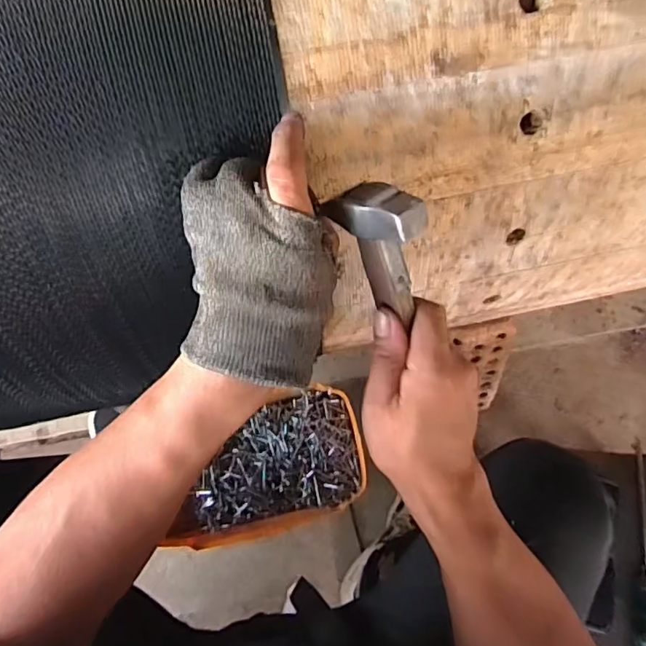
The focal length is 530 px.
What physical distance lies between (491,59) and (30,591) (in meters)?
0.436

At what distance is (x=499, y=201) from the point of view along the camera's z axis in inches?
16.17

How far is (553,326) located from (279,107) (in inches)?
31.60

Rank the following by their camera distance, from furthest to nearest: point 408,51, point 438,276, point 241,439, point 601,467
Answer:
point 601,467, point 241,439, point 438,276, point 408,51

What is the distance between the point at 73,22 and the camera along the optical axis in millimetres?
300

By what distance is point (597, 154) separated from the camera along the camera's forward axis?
1.324ft

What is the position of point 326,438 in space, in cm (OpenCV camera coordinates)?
(0.3, 11.3, 53.6)

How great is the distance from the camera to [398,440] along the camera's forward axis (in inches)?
13.67

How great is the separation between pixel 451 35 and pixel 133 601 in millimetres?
615

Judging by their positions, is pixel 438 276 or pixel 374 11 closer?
pixel 374 11

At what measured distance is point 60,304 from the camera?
0.388 meters

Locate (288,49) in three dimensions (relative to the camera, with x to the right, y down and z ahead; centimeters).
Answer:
(-2.3, -17.7, 32.9)

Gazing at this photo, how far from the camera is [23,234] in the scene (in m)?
0.348

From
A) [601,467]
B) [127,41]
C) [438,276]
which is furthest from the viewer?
[601,467]

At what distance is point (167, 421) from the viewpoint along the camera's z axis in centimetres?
31.9

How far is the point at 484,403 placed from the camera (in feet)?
2.972

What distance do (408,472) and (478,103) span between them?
257 millimetres

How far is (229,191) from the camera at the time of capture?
0.302 meters

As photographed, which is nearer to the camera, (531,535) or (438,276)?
(438,276)

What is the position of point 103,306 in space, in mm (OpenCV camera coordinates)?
(-167, -13, 398)

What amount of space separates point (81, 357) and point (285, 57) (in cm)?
28.4

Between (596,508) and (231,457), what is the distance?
340mm

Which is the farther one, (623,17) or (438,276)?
(438,276)
